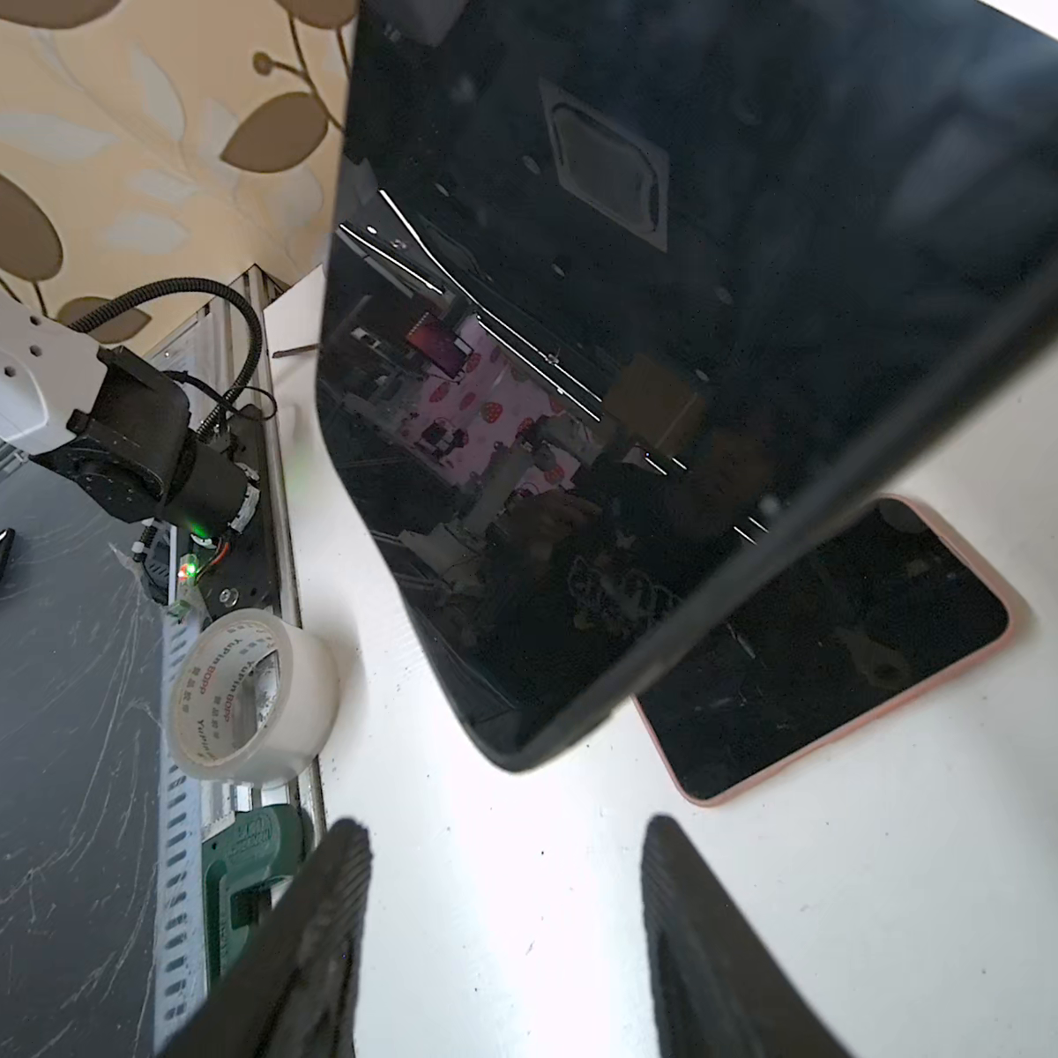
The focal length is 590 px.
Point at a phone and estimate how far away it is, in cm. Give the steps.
Position in the image: (888, 611)
Edges: (672, 774), (970, 551)
Span in the image = √((970 − 672)² + (774 − 551)²) = 372 px
Actual span ≈ 15.1 cm
Distance = focal length × actual span ÷ span in the image = 590 × 15.1 ÷ 372 = 23.9 cm
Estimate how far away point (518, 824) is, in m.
0.292
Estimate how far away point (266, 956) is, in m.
0.066
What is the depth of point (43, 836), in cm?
44.3
